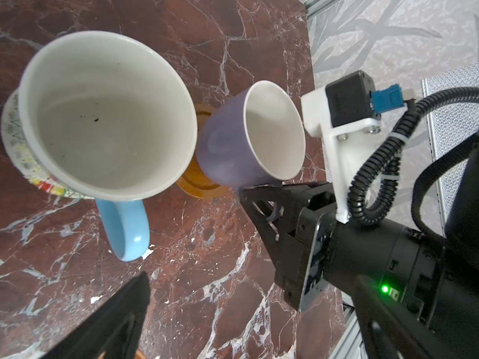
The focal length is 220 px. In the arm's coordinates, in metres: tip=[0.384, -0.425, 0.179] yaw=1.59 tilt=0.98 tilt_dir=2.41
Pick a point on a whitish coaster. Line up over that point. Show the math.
Whitish coaster: pixel (18, 157)
Going straight down, the gripper lands at: (122, 245)
Offset right in the picture ≈ -0.076 m
Offset up in the picture ≈ 0.066 m
Picture right, in the arm's axes = (cos(yaw), sin(yaw)) = (cos(1.59), sin(1.59)) = (-0.019, 1.000)
Picture up, in the arm's axes = (-sin(yaw), cos(yaw)) = (-1.000, -0.019)
Move = offset right × picture right + offset up × picture up = -0.076 × (-0.019, 1.000) + 0.066 × (-1.000, -0.019) = (-0.065, -0.077) m
Target = tip + move = (0.384, -0.425) + (-0.065, -0.077) = (0.319, -0.502) m
Distance to move = √((-0.065)² + (-0.077)²) = 0.101 m
Lined up to begin with (within 0.02 m)? 0.101 ≥ 0.02, so no
